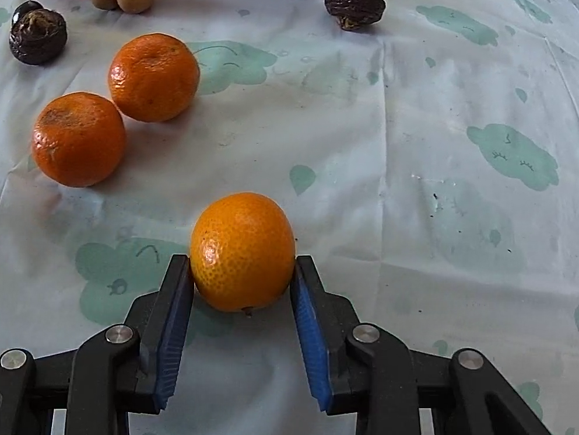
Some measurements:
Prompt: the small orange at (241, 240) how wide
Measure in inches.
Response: I'd put it at 1.3 in.

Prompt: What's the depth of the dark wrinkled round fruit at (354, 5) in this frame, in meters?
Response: 0.190 m or so.

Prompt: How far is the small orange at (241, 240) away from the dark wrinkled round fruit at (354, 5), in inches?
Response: Best guess: 6.4 in.

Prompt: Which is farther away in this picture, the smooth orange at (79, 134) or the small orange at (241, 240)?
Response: My answer is the smooth orange.

